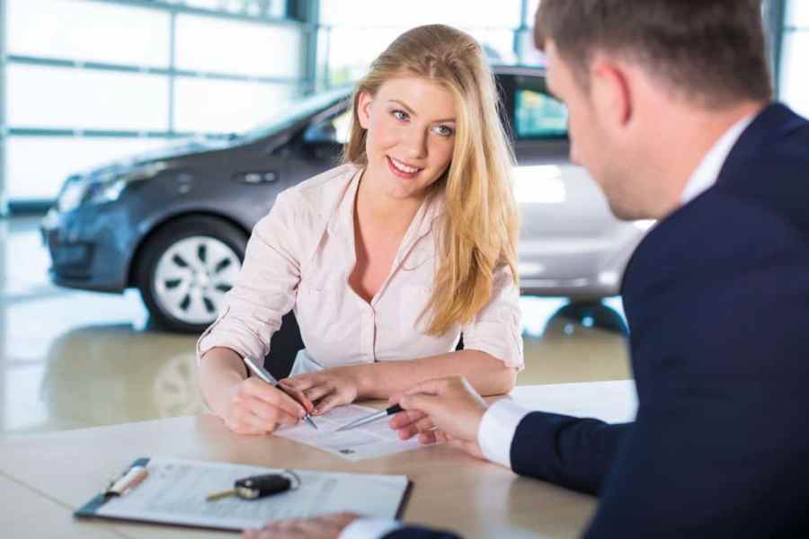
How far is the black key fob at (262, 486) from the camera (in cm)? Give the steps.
Edge pixels: (233, 491), (292, 479)
Physical span ≈ 7.1 cm
Span in pixels = √((292 - 233)² + (491 - 479)²) = 60 px
Focal length ≈ 1940 px
Depth = focal length · physical span / span in pixels = 1940 · 7.1 / 60 = 229.6 cm
